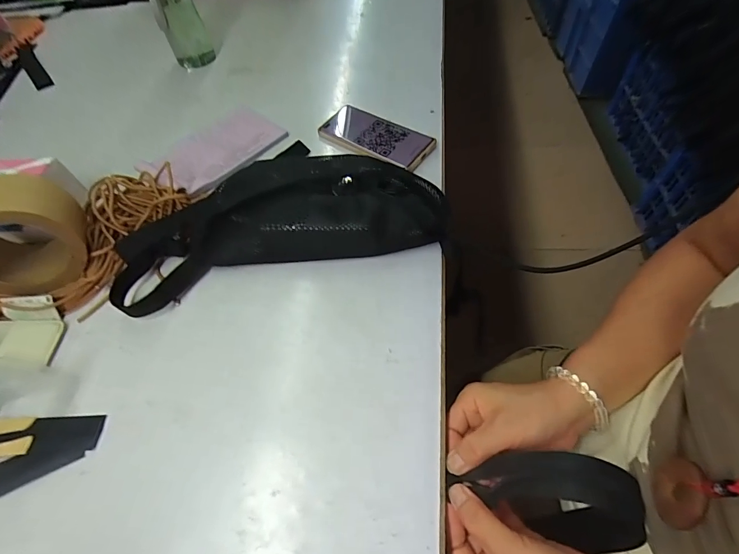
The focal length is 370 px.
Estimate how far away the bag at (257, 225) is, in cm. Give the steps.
Edges: (113, 279), (444, 194)
Physical size ≈ 38.5 cm
Size in the image = √((444 - 113)² + (279 - 194)²) = 342 px
Depth = focal length · physical size / size in the image = 370 · 38.5 / 342 = 41.7 cm
